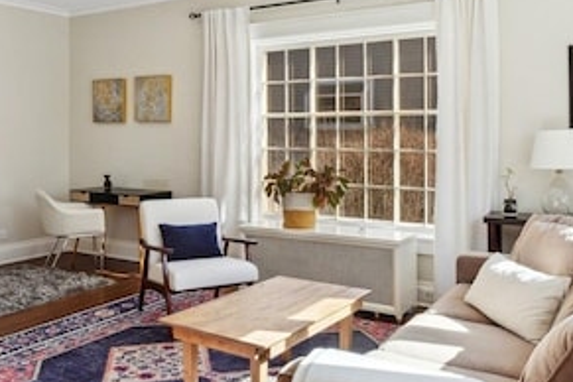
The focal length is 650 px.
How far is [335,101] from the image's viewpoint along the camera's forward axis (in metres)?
5.37

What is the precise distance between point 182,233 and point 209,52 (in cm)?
188

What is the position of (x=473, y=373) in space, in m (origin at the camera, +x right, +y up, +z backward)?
(0.68, -0.67, -2.55)

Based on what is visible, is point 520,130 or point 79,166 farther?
point 79,166

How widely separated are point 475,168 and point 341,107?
1.28 metres

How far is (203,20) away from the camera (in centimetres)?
572

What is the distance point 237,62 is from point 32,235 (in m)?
2.81

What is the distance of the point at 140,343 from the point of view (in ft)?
13.0

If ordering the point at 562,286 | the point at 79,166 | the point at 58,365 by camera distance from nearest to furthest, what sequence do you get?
the point at 562,286, the point at 58,365, the point at 79,166

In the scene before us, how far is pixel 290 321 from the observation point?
124 inches

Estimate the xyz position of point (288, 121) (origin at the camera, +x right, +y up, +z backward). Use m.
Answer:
(0.00, 0.61, -5.63)

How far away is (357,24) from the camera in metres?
5.05

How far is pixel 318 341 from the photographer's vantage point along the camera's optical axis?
163 inches

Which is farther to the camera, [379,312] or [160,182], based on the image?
[160,182]

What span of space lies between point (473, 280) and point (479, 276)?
36 cm

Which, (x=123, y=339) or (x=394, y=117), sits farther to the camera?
(x=394, y=117)

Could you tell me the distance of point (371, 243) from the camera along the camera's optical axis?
4.66 m

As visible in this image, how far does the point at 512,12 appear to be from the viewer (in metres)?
4.42

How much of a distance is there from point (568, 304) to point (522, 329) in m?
0.37

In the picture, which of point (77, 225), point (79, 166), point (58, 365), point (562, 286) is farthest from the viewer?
point (79, 166)

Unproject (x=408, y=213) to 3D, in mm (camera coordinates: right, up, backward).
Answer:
(917, -160, -5112)

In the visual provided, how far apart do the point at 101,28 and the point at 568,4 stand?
4.34 m

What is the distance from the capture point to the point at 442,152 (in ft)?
15.2
